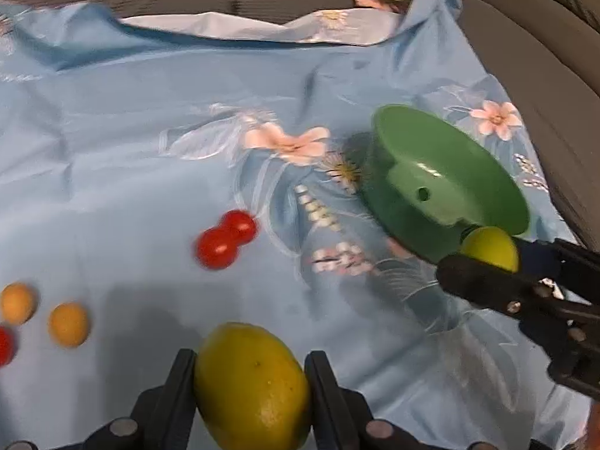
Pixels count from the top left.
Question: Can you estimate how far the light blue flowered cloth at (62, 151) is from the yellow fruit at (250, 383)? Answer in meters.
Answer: 0.271

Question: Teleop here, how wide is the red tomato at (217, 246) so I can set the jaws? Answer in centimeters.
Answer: 3.0

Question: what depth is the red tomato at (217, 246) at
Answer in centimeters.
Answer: 24.7

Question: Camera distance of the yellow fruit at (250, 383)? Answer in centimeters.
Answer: 9.1

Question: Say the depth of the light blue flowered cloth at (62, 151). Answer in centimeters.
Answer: 26.2

